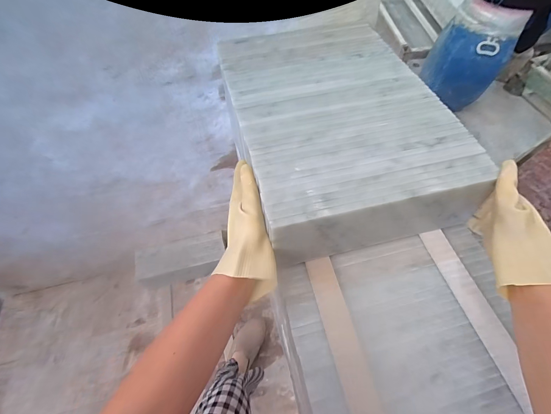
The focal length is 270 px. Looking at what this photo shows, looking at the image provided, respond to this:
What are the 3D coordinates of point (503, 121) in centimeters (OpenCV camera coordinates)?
(144.5, -54.2, 169.1)

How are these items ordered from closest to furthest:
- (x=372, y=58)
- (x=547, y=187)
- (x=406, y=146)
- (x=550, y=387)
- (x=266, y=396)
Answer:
(x=550, y=387) < (x=406, y=146) < (x=372, y=58) < (x=266, y=396) < (x=547, y=187)

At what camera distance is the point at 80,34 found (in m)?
0.46

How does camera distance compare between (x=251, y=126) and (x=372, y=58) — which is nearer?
(x=251, y=126)

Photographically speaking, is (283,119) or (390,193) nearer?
(390,193)

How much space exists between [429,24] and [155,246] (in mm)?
2423

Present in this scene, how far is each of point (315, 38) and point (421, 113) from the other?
25.0cm

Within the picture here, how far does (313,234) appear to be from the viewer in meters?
0.33

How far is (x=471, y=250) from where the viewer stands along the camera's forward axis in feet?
1.29

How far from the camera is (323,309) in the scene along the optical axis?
35.0 cm

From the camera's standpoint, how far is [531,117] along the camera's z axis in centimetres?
162.6

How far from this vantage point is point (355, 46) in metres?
0.49

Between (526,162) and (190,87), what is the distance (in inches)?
60.38

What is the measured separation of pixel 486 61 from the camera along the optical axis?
4.648 feet

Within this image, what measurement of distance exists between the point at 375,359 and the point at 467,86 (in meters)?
1.79

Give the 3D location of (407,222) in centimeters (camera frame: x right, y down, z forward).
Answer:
(17.9, 2.1, 36.2)

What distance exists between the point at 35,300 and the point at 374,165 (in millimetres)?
1254

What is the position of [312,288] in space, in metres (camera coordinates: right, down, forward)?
(0.051, 0.111, 0.366)

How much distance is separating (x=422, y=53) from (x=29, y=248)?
7.867ft

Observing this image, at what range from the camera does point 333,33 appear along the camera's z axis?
51.0cm

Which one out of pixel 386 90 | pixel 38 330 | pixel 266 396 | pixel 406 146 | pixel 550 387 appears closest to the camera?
pixel 550 387

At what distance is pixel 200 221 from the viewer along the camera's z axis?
2.969ft

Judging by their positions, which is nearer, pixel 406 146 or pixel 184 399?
pixel 184 399
